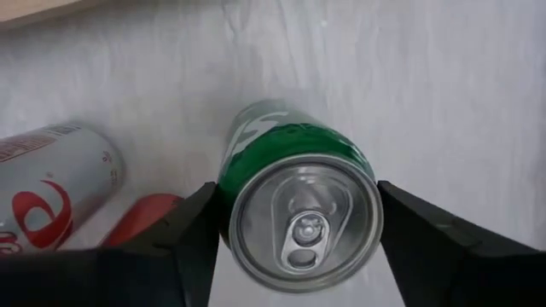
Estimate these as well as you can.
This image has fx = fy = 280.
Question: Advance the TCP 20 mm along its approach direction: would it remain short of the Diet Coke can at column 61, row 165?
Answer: Yes.

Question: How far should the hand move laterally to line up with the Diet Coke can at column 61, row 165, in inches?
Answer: From here, 4.5 in to the left.

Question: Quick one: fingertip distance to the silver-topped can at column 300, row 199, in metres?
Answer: 0.018 m from the fingertips.

